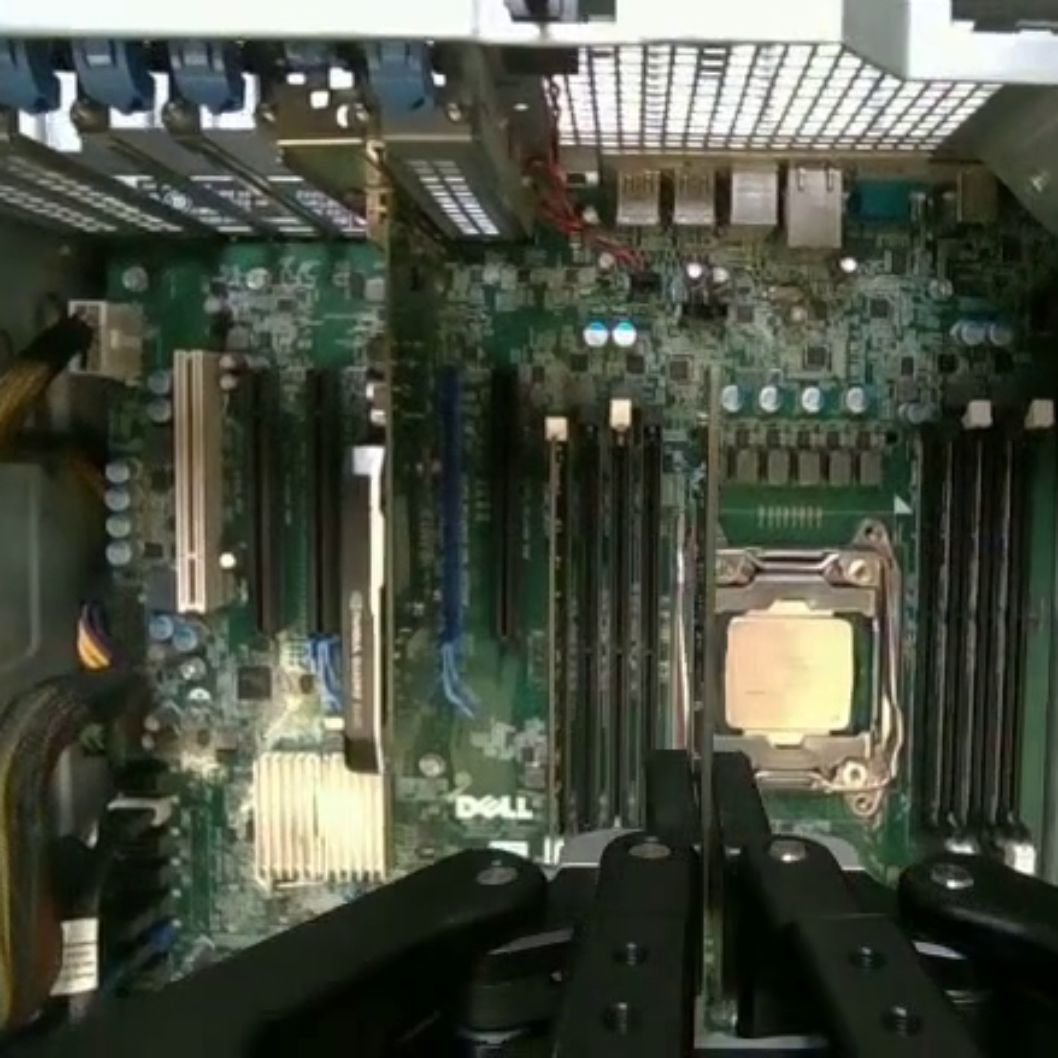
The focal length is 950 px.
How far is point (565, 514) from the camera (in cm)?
31.8
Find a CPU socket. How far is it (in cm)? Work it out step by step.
Position in the image: (806, 702)
Edges: (802, 551), (806, 790)
Size in the image = sqrt((806 - 802)^2 + (790 - 551)^2) = 239 px
Actual size ≈ 8.2 cm
Distance from the camera = focal length * actual size / size in the image = 950 * 8.2 / 239 = 32.6 cm
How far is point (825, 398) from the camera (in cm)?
31.9
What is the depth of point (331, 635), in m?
0.318
